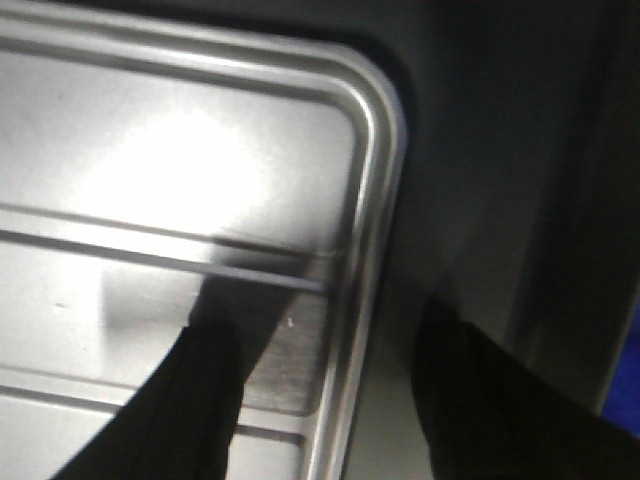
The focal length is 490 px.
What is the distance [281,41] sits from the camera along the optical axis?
0.308ft

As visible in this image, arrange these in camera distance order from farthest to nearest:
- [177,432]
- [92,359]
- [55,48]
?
[92,359]
[55,48]
[177,432]

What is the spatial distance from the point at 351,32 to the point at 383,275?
0.05m

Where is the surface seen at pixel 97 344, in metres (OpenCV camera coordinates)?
(-0.052, 0.029, 0.118)

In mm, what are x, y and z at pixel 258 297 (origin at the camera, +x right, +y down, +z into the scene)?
(-14, 17, 113)

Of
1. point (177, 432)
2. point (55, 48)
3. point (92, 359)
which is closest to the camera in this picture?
point (177, 432)

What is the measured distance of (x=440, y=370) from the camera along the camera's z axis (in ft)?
0.32

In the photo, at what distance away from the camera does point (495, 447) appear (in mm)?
75

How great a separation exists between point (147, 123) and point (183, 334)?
4.6 cm

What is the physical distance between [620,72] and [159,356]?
11.7 cm

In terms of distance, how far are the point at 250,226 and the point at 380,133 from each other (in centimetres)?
3.4

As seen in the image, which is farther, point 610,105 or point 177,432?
point 610,105

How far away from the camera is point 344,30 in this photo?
0.10 meters

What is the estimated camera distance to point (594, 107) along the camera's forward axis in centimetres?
10.1

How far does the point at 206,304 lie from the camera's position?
0.11m

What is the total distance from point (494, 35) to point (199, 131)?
61 mm

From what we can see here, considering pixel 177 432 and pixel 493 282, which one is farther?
pixel 493 282

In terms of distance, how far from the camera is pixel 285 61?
96 mm

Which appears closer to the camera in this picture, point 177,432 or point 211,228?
point 177,432

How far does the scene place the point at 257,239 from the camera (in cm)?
10.9

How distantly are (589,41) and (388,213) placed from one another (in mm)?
51

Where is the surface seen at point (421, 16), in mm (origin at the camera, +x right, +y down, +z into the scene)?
(20, -40, 96)

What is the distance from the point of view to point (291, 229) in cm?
10.8
